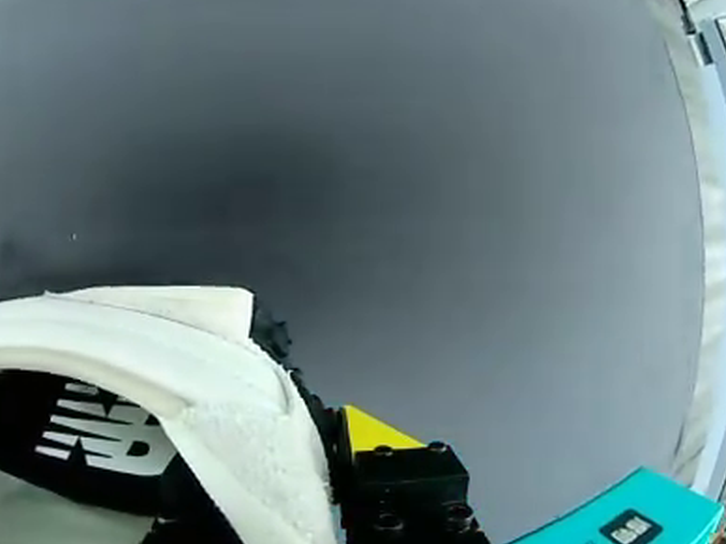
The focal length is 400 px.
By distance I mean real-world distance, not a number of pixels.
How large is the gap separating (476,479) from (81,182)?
0.355 metres

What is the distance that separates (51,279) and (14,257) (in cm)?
3.5

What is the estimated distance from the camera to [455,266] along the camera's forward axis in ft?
0.859

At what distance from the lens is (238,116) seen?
0.721ft

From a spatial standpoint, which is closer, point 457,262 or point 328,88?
point 328,88

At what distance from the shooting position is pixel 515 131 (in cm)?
27.5

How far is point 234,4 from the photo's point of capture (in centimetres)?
21.5

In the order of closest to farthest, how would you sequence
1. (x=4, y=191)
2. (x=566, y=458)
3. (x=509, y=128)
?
(x=4, y=191)
(x=509, y=128)
(x=566, y=458)

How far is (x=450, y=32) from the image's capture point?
0.849 ft

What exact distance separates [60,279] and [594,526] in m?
0.497

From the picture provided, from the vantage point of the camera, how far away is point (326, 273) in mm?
238

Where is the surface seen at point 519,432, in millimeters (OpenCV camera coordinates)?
(129, 130, 285)

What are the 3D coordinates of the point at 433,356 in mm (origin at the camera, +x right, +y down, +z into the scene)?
(48, 56, 260)

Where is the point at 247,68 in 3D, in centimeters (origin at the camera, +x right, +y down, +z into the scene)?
(-7.0, -13.0, 22.0)

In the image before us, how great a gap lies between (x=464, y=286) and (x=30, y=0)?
1.317 feet

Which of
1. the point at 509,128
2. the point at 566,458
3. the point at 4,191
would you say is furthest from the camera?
the point at 566,458

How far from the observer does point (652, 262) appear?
33.1 centimetres

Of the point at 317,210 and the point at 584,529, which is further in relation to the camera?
the point at 584,529

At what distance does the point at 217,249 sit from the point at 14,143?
0.169m

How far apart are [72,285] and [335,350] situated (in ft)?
0.562

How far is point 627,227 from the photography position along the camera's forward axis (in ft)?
1.040

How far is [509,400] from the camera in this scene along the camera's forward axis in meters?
0.280
